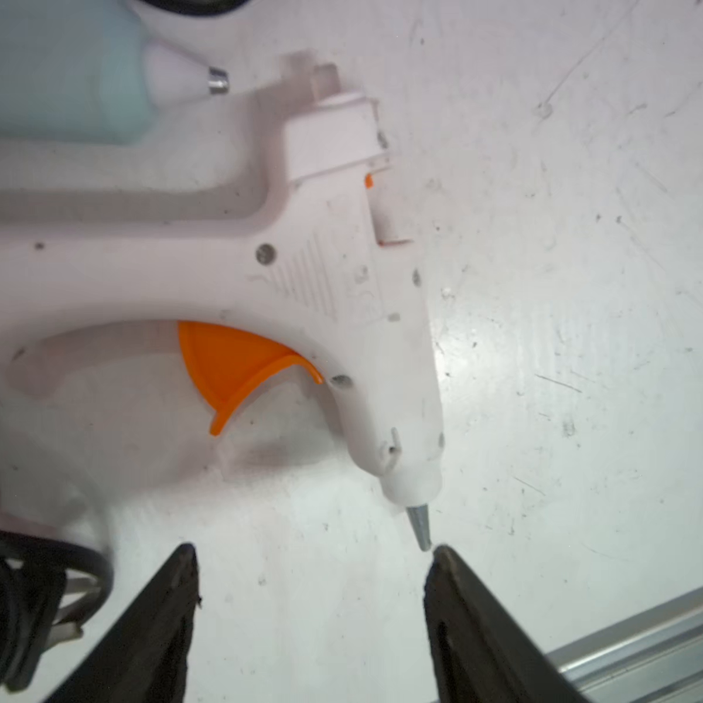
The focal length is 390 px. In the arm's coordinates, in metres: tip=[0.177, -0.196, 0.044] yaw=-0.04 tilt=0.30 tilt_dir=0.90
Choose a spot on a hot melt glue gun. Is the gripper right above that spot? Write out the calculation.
Hot melt glue gun: pixel (292, 274)
Spot straight below the gripper: (292, 483)
Error right in the image ≈ -0.002 m
Error up in the image ≈ 0.065 m
Image right, in the arm's axes = (cos(yaw), sin(yaw)) = (cos(-0.04), sin(-0.04)) = (0.999, -0.040)
Image up, in the arm's axes = (-sin(yaw), cos(yaw)) = (0.040, 0.999)
Move = error right × image right + error up × image up = -0.002 × (0.999, -0.040) + 0.065 × (0.040, 0.999) = (0.001, 0.065) m
Goal = tip + move = (0.177, -0.196) + (0.001, 0.065) = (0.178, -0.131) m
Length of the move = √(0.001² + 0.065²) = 0.065 m
Lined up (within 0.02 m)? 0.065 ≥ 0.02, so no
